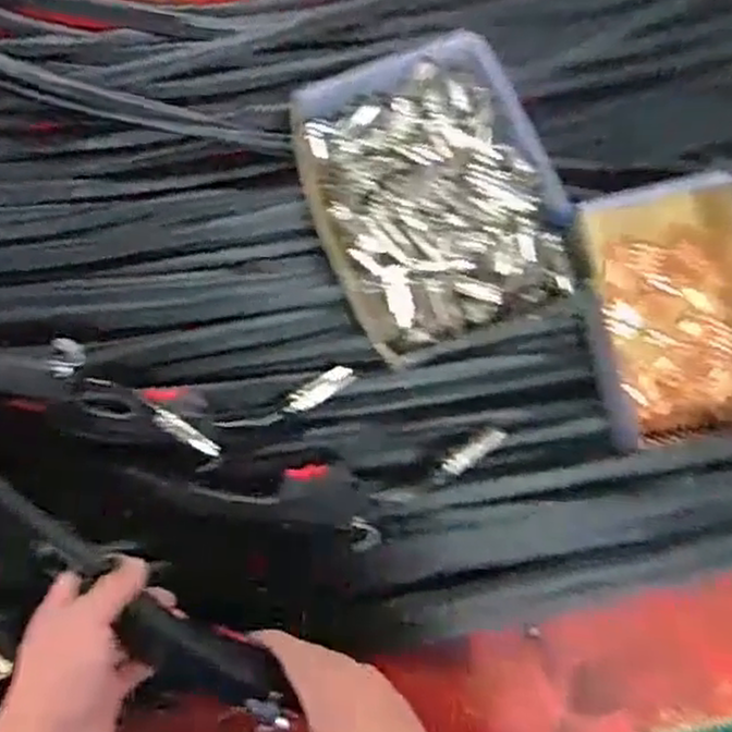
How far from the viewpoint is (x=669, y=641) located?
0.74 metres

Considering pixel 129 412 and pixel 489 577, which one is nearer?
pixel 129 412

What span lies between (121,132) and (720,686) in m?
0.72

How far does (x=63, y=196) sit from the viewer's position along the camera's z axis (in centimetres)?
70.2

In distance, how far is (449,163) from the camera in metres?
0.66

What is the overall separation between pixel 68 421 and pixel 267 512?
18.1 cm

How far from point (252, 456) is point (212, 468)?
0.03 meters

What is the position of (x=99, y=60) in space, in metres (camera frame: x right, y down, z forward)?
(-0.268, -0.307, 0.735)

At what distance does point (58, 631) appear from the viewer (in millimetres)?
519

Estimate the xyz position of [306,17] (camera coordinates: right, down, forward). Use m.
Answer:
(-0.057, -0.333, 0.722)

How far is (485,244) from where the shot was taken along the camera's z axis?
2.108 ft

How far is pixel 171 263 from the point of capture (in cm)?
71.3

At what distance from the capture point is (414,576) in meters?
0.71

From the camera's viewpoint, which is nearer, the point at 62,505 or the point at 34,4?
the point at 62,505

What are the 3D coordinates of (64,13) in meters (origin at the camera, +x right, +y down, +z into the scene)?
(-0.311, -0.364, 0.746)

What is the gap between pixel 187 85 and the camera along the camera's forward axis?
72.7cm

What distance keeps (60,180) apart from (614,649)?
63.9 cm

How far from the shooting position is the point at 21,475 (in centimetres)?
62.1

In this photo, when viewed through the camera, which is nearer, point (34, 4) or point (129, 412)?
point (129, 412)

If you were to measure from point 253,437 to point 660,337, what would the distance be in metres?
0.36

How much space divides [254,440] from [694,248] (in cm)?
39.4
